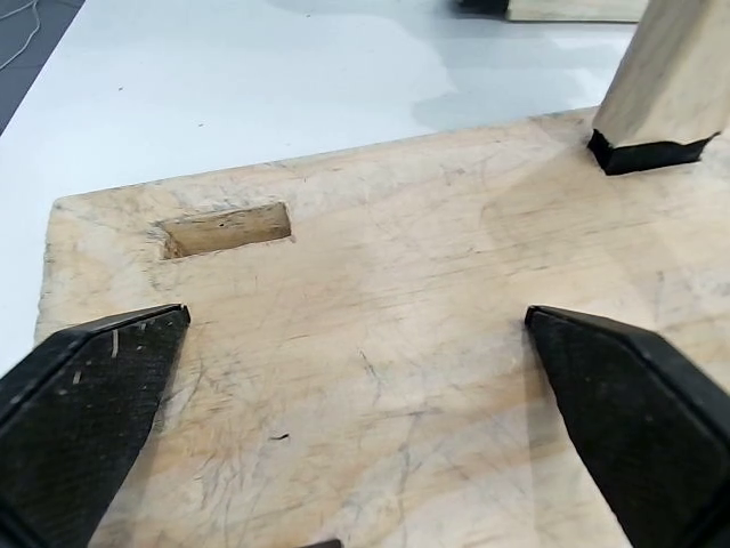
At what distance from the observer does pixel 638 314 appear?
3.90 inches

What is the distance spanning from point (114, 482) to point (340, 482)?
0.148 ft

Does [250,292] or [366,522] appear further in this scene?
[250,292]

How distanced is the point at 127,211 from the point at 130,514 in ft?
0.285

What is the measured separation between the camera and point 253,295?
0.327 feet

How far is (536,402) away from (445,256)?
0.047 meters

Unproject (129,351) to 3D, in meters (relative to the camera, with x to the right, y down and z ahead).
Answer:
(-0.050, 0.012, 0.075)

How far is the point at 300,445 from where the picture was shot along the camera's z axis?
82mm

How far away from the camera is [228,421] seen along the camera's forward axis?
0.278ft

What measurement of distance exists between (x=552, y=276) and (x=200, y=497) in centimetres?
10.9

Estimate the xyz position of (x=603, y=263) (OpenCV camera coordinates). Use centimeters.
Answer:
(7.4, -1.0, 10.6)

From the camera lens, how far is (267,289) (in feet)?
0.329

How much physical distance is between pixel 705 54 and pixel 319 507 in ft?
0.537

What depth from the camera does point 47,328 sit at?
0.095 metres

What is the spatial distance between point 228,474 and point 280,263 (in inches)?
2.23

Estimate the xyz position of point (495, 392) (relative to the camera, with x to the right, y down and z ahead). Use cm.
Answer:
(3.4, 2.5, 8.9)

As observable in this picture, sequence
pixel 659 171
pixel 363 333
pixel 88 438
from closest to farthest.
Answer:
pixel 88 438
pixel 363 333
pixel 659 171

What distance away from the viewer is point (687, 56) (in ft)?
0.331

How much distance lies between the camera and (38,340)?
94 mm

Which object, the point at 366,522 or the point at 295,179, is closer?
the point at 366,522

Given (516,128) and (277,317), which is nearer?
(277,317)

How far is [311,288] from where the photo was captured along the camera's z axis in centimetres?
10.0

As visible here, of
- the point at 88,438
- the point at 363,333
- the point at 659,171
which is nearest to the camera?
the point at 88,438
